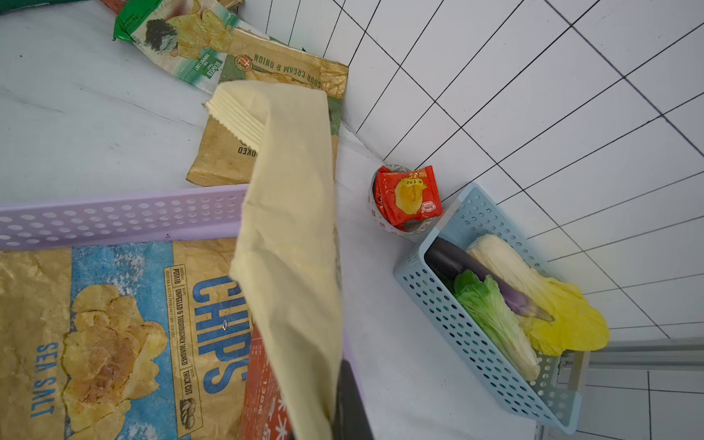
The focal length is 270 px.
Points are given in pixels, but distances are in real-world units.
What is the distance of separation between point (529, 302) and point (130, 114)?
638mm

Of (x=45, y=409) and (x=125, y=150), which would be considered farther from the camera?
(x=125, y=150)

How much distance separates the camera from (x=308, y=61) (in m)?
0.503

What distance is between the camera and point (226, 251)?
12.58 inches

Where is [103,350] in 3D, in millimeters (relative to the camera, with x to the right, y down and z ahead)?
(-226, 111, 230)

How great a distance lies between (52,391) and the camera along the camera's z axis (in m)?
0.207

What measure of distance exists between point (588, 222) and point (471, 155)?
0.194m

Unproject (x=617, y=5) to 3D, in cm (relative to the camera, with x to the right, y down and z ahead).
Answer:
(28.1, -21.4, 31.9)

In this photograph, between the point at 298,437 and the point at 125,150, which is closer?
the point at 298,437

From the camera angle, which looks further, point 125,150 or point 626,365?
point 626,365

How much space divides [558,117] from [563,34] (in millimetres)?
95

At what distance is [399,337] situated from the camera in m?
0.414

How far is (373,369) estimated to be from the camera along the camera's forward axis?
37.7cm

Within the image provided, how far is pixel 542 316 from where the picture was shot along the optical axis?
435 mm

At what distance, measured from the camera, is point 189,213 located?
308mm

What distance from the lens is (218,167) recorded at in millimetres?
366

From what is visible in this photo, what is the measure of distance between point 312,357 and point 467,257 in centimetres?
42.9

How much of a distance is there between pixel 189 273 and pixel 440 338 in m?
0.373

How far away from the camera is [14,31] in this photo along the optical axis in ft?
1.113

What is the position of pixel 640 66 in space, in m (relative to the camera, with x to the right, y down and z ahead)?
(0.323, -0.162, 0.339)

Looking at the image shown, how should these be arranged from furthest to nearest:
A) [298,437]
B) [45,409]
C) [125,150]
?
[125,150] → [45,409] → [298,437]

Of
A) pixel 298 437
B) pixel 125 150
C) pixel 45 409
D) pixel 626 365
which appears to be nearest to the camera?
pixel 298 437

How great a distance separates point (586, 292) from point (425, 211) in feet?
1.042
